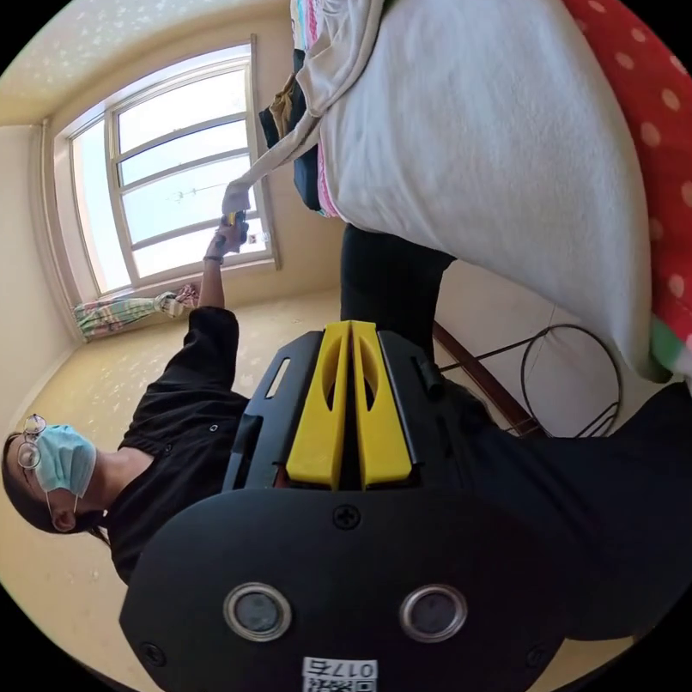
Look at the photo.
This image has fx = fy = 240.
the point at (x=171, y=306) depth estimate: 170.5 cm
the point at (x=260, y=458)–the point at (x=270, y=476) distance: 0.6 cm
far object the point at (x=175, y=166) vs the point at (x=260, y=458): The point at (x=175, y=166)
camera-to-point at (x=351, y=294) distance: 55.1 cm
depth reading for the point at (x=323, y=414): 7.5 cm
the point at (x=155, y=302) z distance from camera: 169.3 cm
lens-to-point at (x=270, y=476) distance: 5.9 cm
